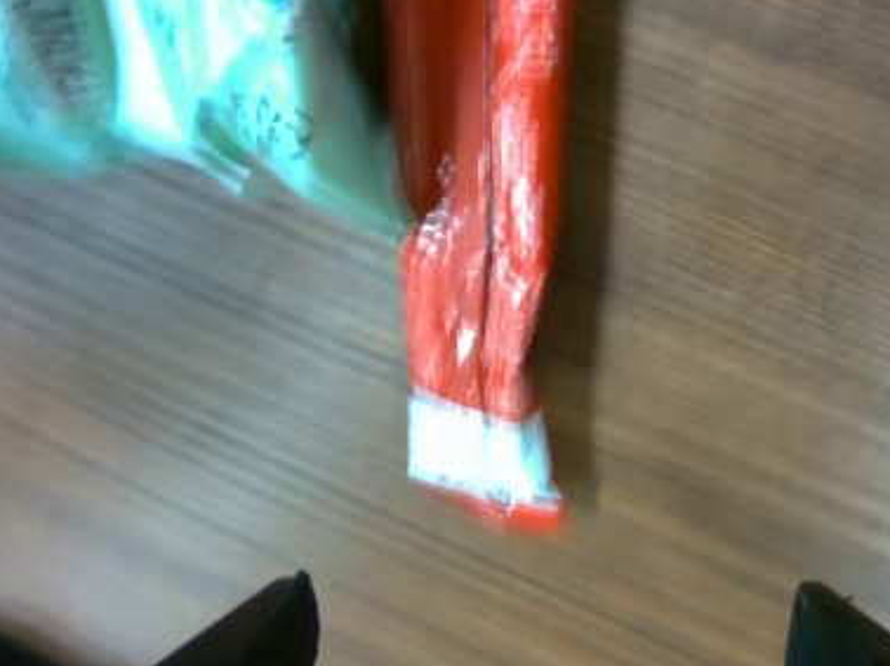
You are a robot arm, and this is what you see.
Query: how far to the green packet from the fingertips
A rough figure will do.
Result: about 0.09 m
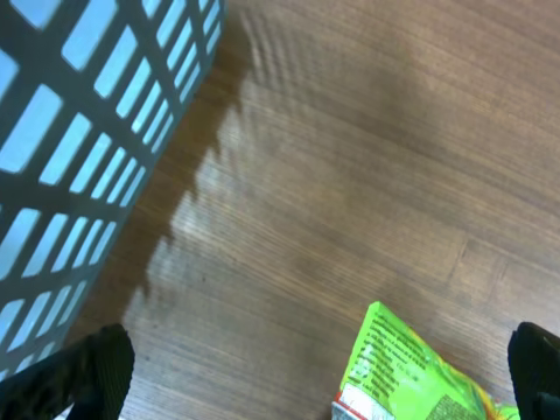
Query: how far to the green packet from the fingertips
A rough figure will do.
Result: about 0.18 m
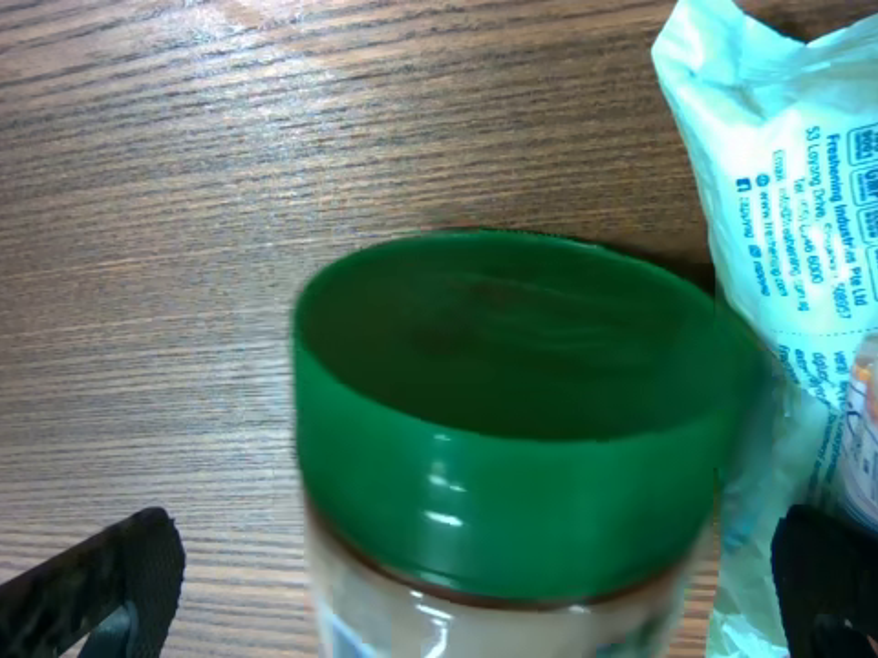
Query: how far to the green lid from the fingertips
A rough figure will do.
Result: about 0.03 m
